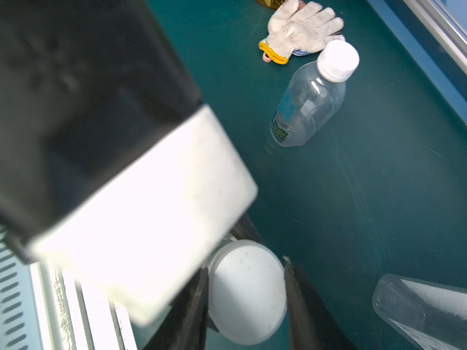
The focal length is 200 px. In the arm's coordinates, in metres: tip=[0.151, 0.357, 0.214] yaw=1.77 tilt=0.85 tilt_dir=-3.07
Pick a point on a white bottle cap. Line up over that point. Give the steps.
White bottle cap: pixel (245, 288)
Going straight down, the gripper lands at: (241, 279)
Error right in the image ≈ 0.001 m
Error up in the image ≈ -0.004 m
Image right, in the arm's axes = (cos(yaw), sin(yaw)) = (cos(1.77), sin(1.77)) = (-0.198, 0.980)
Image up, in the arm's axes = (-sin(yaw), cos(yaw)) = (-0.980, -0.198)
Move = error right × image right + error up × image up = 0.001 × (-0.198, 0.980) + (-0.004) × (-0.980, -0.198) = (0.004, 0.002) m
New position = tip + move = (0.151, 0.357) + (0.004, 0.002) = (0.155, 0.359) m
Length of the move = √(0.004² + 0.002²) = 0.004 m
Lined up to begin with (within 0.02 m)? 0.004 < 0.02, so yes
